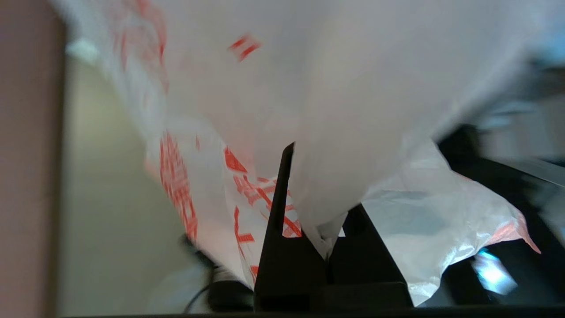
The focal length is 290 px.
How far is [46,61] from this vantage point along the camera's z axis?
1.248 ft

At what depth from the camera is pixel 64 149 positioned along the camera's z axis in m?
0.39

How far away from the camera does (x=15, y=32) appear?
36.1 centimetres
